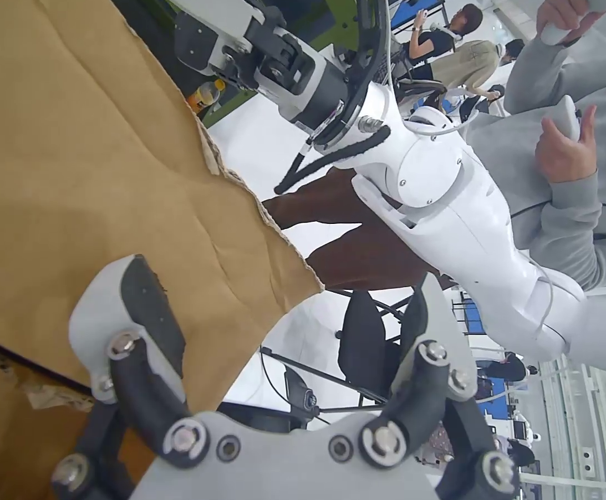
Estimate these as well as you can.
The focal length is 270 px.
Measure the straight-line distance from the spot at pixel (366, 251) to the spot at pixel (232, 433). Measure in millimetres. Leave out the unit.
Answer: 668
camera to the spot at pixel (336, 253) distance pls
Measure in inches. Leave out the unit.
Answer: 30.1
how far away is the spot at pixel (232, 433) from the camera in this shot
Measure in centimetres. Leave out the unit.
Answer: 5.9
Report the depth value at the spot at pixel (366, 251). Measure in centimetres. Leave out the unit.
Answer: 70.1
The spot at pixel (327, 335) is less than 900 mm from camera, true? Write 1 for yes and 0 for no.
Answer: 0
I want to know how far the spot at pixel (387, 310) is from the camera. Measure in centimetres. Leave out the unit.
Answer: 146.4
